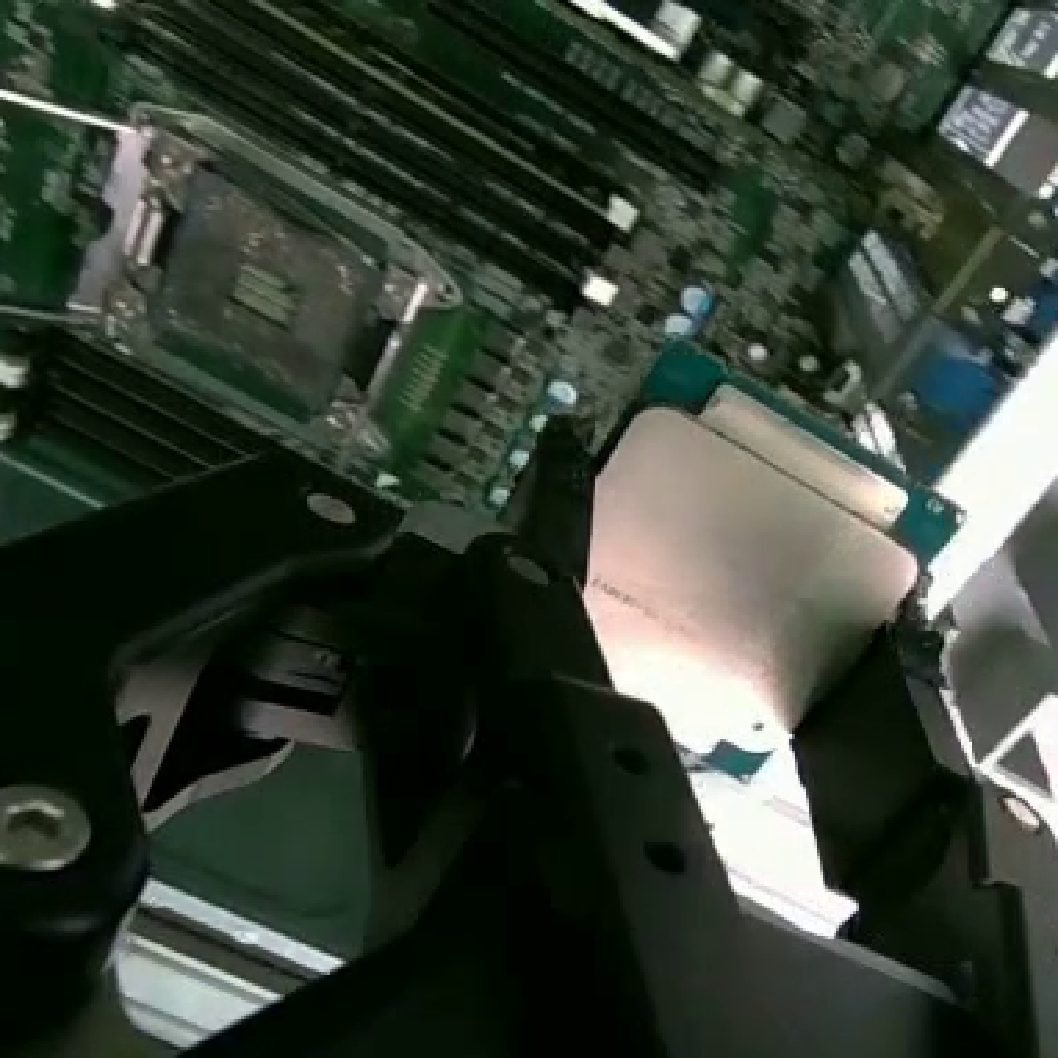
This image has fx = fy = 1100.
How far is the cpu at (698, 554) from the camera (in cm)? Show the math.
Real size ~ 4.1 cm
Edge pixels: (598, 498), (864, 647)
Size in pixels = sqrt((864 - 598)**2 + (647 - 498)**2) = 305 px
Distance = focal length * real size / size in pixels = 1100 * 4.1 / 305 = 14.8 cm
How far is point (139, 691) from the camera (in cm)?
8.3
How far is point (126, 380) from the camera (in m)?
0.346
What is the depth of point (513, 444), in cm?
35.2
